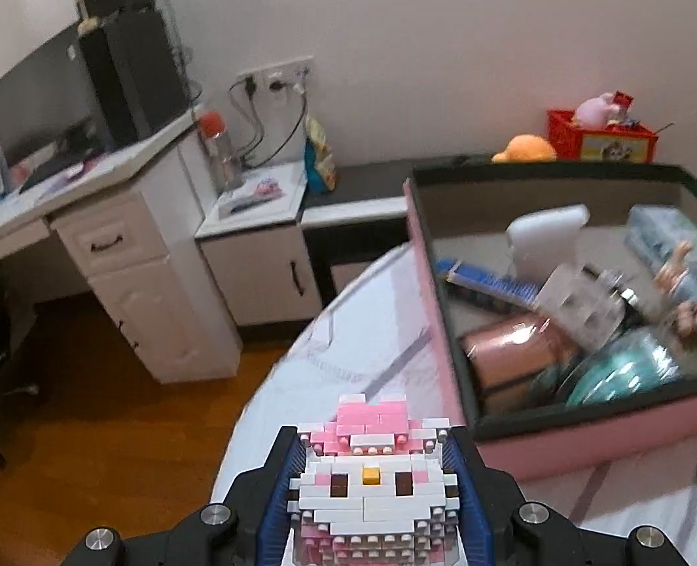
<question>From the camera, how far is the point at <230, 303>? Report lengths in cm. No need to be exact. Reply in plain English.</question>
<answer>Close to 120 cm.</answer>
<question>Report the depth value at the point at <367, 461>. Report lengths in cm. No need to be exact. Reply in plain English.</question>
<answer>The point at <367, 461> sits about 10 cm away.</answer>
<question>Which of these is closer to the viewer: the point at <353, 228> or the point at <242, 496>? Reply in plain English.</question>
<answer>The point at <242, 496>, it seems.</answer>
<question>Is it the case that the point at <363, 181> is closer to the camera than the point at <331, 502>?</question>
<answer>no</answer>
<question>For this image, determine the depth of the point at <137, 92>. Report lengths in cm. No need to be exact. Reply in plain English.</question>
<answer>Approximately 87 cm.</answer>
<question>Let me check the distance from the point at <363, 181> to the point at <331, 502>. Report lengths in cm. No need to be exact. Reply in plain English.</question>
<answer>About 117 cm apart.</answer>
